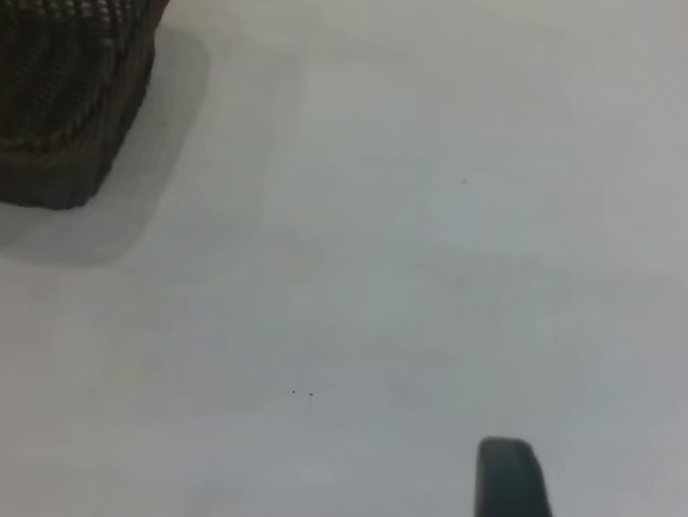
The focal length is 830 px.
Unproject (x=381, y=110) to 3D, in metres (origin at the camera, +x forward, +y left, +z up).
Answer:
(0.578, -0.026, 0.101)

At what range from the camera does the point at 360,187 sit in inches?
21.34

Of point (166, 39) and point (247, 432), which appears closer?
point (247, 432)

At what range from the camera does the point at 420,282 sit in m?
0.50

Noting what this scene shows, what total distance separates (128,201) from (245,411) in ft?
0.53

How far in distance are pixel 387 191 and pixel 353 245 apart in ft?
0.16

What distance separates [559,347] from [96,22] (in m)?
0.37

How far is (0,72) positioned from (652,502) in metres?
0.48

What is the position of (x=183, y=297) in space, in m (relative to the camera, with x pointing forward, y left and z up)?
(0.493, 0.094, -0.023)

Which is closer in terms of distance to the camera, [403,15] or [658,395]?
[658,395]

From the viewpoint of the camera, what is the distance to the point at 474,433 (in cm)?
45.4

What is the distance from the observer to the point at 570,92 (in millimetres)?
594

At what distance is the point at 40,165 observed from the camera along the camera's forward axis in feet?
1.38

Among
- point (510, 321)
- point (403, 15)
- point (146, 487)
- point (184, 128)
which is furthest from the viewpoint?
point (403, 15)

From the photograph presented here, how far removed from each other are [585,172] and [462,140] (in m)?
0.08

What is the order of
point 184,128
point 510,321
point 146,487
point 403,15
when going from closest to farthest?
point 146,487 < point 510,321 < point 184,128 < point 403,15

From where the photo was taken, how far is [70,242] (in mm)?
511

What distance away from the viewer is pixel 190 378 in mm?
466

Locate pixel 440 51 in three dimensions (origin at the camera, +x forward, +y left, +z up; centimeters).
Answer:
(61.0, -7.0, 14.9)

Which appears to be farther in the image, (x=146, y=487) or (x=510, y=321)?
(x=510, y=321)

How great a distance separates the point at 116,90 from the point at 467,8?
302mm

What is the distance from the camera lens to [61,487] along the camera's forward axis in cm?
43.1

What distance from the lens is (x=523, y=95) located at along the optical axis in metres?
0.59
